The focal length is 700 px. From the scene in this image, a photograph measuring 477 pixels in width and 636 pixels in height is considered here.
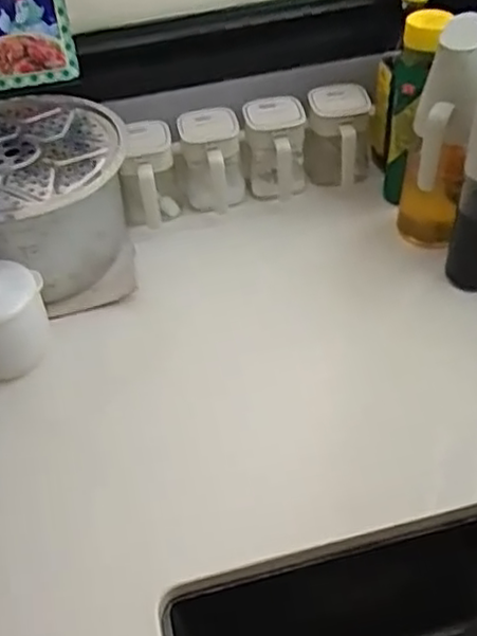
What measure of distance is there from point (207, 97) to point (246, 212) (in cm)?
15.9

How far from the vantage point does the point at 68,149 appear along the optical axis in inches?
30.77

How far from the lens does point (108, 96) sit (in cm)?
87.2

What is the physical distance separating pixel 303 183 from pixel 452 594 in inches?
20.76

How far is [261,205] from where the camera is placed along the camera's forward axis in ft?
3.015

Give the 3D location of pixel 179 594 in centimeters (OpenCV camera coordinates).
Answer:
(-4.9, 22.6, 56.7)

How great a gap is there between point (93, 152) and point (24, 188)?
91 mm

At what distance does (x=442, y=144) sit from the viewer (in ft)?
2.448

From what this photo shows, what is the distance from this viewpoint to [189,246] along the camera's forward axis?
88.7 centimetres

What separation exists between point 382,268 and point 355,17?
357 mm

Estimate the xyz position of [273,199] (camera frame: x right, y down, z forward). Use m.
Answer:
(0.046, -0.158, 0.938)

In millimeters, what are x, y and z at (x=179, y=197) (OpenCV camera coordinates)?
(-78, -158, 917)

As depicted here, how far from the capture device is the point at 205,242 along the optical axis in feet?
2.926

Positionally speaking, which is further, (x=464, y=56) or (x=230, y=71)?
(x=230, y=71)

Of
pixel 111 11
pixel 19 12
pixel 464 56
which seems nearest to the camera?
pixel 464 56

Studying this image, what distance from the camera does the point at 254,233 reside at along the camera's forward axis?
2.951 ft

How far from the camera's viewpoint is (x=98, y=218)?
2.463 ft

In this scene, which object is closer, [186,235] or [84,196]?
[84,196]

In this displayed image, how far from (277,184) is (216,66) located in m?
0.169

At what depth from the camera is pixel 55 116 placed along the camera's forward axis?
821 millimetres

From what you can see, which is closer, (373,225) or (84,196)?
(84,196)

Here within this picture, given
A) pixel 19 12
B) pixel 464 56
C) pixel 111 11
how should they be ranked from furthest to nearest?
pixel 111 11, pixel 19 12, pixel 464 56

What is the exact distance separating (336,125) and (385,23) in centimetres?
17.3
